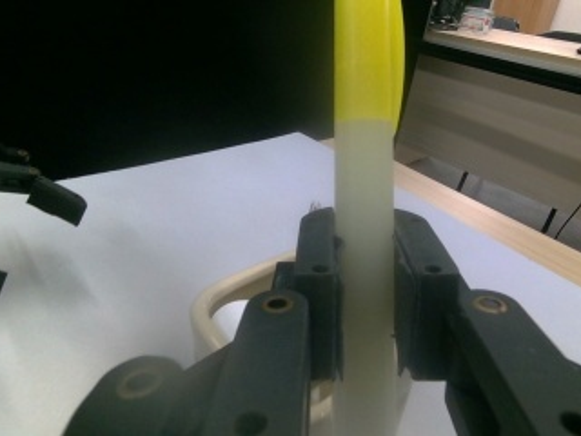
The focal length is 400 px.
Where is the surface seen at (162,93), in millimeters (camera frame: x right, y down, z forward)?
(-236, -232, 757)

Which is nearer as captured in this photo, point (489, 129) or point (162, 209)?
point (162, 209)

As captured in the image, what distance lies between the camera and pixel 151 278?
1.123ft

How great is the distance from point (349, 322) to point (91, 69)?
738 mm

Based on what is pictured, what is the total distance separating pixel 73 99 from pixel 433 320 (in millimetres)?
756

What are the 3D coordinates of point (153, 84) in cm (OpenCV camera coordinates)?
(-24.7, -24.3, 74.2)

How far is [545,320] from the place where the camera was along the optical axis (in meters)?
0.308

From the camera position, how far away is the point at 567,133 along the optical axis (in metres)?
1.255

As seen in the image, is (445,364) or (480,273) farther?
(480,273)

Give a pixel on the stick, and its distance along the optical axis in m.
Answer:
(365, 164), 0.089 m

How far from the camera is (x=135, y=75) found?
0.721m

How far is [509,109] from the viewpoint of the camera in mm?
1393

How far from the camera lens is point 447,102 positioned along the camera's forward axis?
5.224ft

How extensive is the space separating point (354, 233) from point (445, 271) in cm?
2.3

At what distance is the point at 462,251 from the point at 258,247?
0.670 ft

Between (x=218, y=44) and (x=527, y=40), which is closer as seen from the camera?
(x=218, y=44)

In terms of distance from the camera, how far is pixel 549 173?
134.1cm

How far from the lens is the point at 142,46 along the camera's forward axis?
708 millimetres
